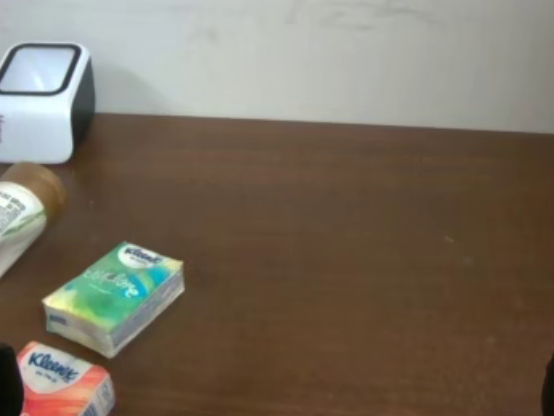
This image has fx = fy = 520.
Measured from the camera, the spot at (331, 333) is 33.6 cm away.
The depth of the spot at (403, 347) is 32.7 cm.
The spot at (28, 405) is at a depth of 25.7 cm.
